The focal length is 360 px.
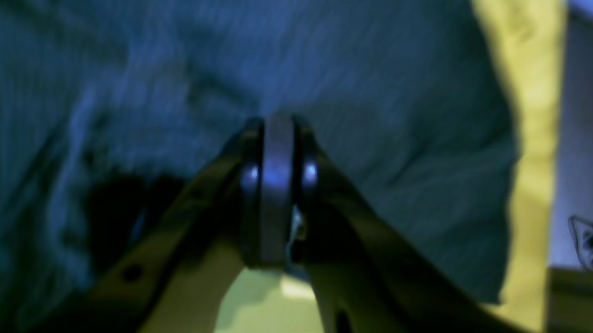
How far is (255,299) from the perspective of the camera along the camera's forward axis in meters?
0.152

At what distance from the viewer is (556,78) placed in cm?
27.7

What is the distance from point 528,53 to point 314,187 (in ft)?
0.840

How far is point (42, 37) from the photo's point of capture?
0.469ft

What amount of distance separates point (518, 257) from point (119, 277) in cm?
23.7

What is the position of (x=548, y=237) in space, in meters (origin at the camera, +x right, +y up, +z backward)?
(0.160, -0.045, -0.243)

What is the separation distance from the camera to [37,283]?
0.433 ft

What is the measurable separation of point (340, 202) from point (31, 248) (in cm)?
12.6

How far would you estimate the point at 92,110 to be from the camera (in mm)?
149

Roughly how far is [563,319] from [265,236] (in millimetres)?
271

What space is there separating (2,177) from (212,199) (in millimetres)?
108

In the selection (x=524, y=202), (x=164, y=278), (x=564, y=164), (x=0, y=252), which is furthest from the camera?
(x=564, y=164)

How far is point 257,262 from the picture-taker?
10.3cm

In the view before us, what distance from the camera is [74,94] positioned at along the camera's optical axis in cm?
14.6

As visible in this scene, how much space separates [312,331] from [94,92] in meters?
0.141

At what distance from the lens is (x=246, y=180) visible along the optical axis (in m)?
0.094

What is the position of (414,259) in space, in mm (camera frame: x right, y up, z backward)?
(21, -17, -69)

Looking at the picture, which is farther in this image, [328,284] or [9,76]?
[9,76]

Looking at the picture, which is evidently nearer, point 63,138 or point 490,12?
point 63,138

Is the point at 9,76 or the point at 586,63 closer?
the point at 9,76

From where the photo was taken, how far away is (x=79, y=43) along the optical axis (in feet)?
0.490

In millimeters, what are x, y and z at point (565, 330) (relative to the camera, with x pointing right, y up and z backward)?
(185, -114, -264)

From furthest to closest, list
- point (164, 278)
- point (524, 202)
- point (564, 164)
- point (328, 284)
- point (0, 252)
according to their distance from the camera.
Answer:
point (564, 164), point (524, 202), point (0, 252), point (328, 284), point (164, 278)
